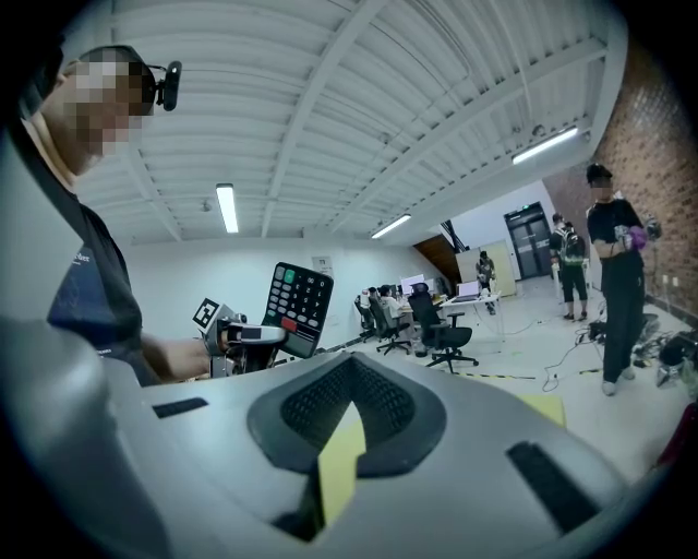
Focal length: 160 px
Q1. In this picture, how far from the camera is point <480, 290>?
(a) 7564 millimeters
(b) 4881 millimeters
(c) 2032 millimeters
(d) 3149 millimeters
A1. (c) 2032 millimeters

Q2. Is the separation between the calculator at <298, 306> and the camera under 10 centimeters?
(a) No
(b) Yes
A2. (a) No

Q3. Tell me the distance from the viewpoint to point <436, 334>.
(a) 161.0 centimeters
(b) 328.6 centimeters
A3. (a) 161.0 centimeters

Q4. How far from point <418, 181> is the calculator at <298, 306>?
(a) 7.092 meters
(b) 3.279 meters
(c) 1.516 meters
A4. (b) 3.279 meters

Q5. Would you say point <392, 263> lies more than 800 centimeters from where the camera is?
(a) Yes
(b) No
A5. (b) No

